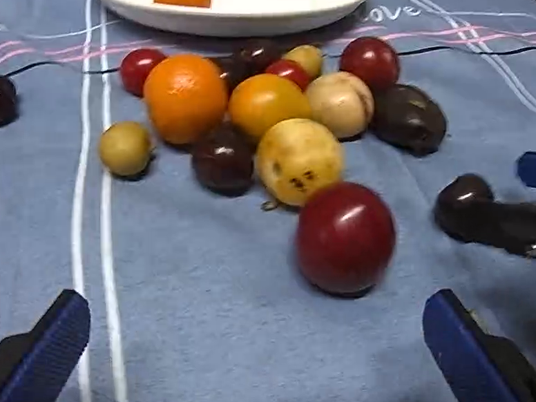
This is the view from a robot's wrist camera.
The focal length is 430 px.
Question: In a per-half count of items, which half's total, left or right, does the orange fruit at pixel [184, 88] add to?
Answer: Left

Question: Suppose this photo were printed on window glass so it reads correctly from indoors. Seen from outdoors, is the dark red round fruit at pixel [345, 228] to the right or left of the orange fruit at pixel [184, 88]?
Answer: Left

